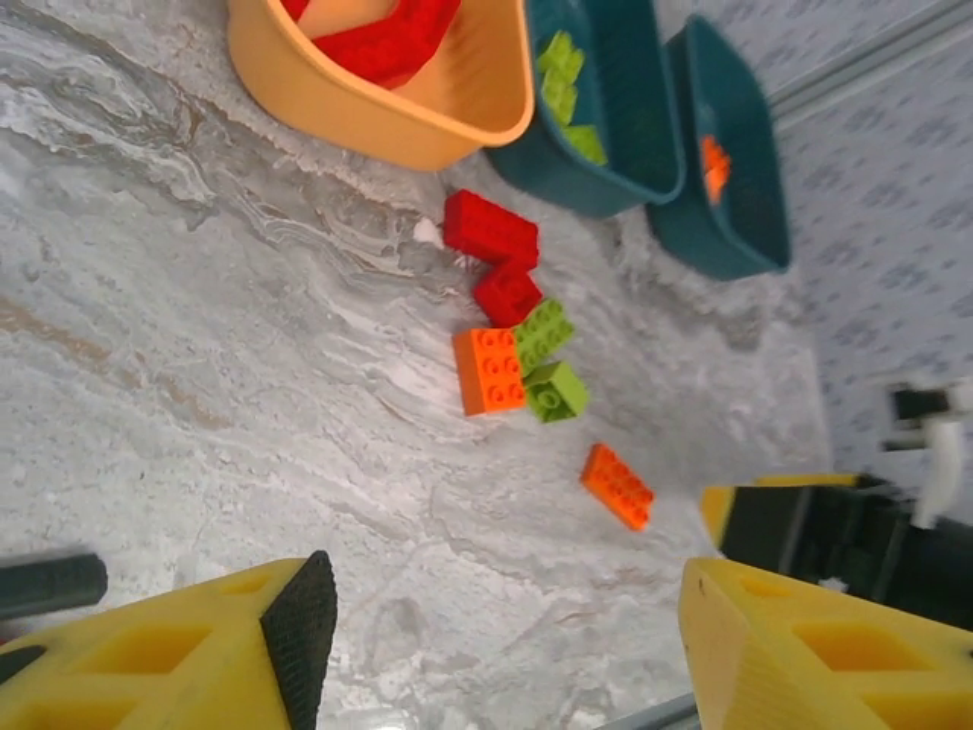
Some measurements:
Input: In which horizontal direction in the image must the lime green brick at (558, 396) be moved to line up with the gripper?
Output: left
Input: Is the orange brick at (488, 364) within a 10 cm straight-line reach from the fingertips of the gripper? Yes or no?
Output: no
